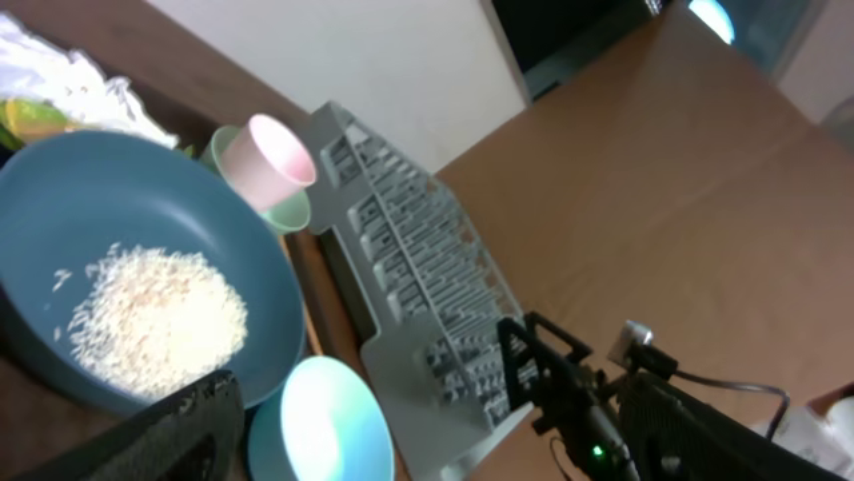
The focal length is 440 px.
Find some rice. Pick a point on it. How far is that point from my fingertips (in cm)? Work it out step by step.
Where the fingertips would meet: pixel (425, 395), depth ≈ 9.5 cm
Rice: pixel (155, 321), depth ≈ 28.6 cm
Forward = object depth − fingertip depth = 28.6 − 9.5 = 19.1 cm
Right of the fingertips ≈ -18.2 cm
Down from the fingertips ≈ 1.9 cm
Distance = √(forward² + right² + down²) = √(19.1² + (-18.2)² + 1.9²) = 26.5 cm
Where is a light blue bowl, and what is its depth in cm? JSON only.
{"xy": [326, 428], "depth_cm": 36.5}
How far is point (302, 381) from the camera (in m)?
0.35
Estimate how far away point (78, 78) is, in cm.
31.4
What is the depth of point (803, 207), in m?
0.83
